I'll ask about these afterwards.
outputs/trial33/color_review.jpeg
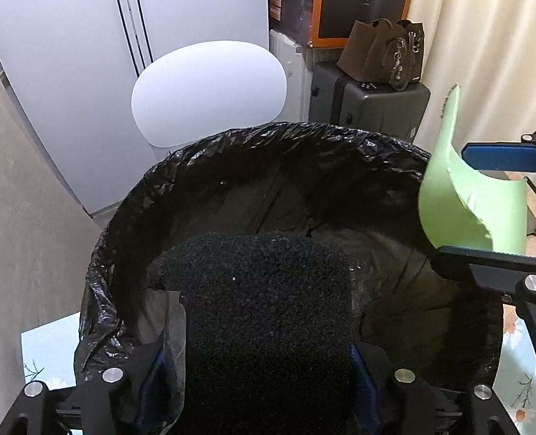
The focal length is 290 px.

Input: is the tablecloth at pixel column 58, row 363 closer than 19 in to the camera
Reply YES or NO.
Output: YES.
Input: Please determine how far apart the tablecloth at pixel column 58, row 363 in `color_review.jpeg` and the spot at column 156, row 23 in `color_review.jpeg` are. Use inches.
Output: Around 39.9 in.
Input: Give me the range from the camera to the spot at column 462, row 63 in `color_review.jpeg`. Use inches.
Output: Around 28.4 in.
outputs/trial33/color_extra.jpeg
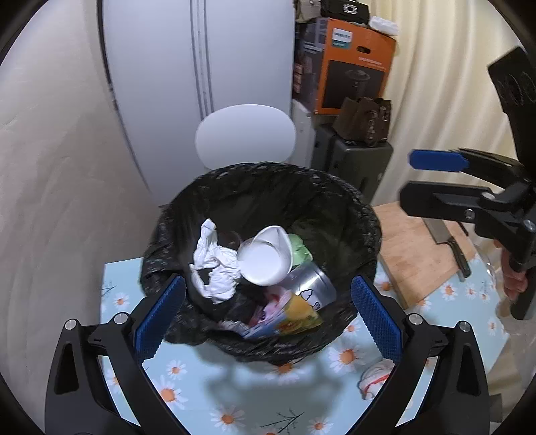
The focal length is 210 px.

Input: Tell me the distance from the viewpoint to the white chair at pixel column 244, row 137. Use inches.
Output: Around 30.8 in.
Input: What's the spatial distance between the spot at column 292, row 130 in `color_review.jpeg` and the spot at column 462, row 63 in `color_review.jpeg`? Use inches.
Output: Around 38.0 in.
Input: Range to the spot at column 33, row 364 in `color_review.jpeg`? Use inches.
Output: Around 9.6 in.
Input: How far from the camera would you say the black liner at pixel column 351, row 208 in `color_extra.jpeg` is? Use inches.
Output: Around 9.4 in.
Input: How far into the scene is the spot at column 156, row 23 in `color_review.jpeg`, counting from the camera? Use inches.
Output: Around 30.7 in.
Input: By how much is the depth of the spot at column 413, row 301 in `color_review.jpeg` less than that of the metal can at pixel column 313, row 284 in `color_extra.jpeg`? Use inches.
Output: 1.7 in.
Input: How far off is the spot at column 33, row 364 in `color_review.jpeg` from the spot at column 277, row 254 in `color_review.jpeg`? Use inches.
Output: Around 15.4 in.
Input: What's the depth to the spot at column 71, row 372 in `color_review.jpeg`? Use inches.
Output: Around 9.7 in.
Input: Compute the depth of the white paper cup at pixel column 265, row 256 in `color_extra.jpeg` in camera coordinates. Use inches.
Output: Around 9.5 in.
